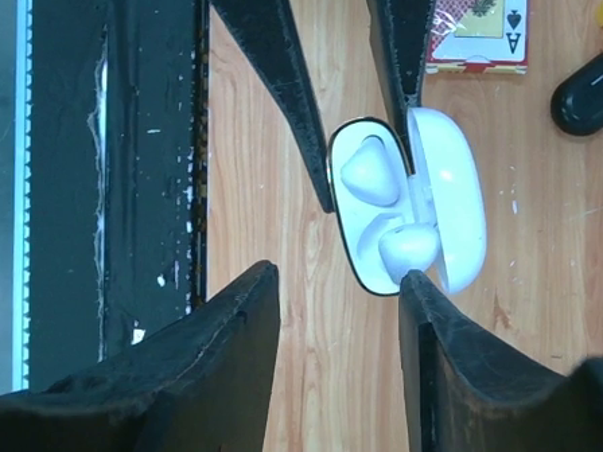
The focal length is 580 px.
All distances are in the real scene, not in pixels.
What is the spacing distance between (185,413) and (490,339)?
49mm

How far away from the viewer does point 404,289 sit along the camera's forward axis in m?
0.13

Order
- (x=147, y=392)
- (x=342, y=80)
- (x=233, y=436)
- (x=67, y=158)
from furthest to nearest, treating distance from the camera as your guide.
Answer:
(x=67, y=158), (x=342, y=80), (x=233, y=436), (x=147, y=392)

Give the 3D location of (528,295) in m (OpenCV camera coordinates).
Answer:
(0.154, 0.047, 0.379)

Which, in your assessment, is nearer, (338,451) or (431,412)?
(431,412)

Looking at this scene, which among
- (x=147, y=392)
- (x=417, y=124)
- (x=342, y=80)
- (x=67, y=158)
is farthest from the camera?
(x=67, y=158)

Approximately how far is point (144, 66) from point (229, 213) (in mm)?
119

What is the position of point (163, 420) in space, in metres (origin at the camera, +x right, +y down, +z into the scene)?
(-0.016, 0.022, 0.069)

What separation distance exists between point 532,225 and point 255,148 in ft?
0.65

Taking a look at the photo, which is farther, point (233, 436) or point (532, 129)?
point (532, 129)

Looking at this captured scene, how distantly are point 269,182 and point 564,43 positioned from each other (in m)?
0.22

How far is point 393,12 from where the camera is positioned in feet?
0.47

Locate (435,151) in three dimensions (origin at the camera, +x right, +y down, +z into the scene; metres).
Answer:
(0.035, -0.020, 0.148)

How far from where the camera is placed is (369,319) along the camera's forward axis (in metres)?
0.40

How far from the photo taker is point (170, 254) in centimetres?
41.7

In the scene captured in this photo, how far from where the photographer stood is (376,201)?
158 mm

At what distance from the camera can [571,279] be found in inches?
14.71

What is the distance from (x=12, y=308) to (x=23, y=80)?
16.3 centimetres

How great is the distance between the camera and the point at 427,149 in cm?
14.8

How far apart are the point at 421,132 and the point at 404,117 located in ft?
0.05

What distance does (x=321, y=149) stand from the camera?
172 millimetres

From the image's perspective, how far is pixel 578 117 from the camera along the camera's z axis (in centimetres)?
34.7
